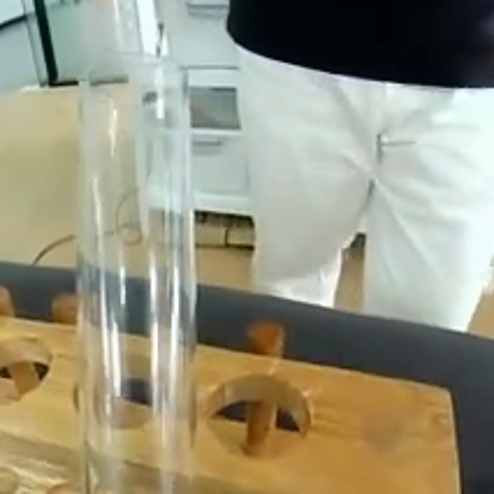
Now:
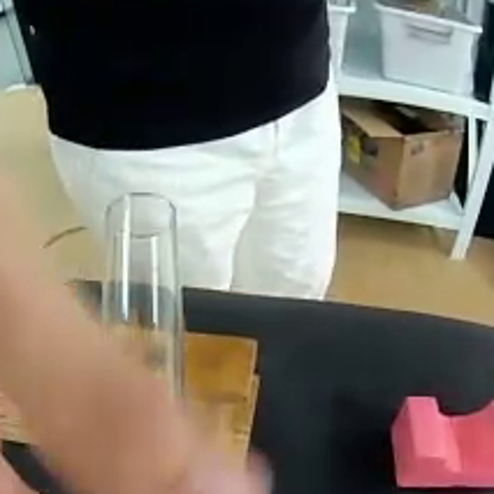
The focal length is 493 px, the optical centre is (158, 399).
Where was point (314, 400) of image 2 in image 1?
hidden
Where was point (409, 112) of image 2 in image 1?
hidden
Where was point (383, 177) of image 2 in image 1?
hidden
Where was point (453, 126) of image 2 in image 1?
hidden
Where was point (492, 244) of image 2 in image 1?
out of view
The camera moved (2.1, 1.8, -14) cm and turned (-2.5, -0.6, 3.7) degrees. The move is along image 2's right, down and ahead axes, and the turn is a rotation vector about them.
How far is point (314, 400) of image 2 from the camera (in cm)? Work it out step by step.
Same point in image 1: hidden, so can't triangulate
Estimated depth ≈ 31.3 cm
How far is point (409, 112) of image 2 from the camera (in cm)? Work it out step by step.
Same point in image 1: hidden, so can't triangulate
Estimated depth ≈ 120.1 cm
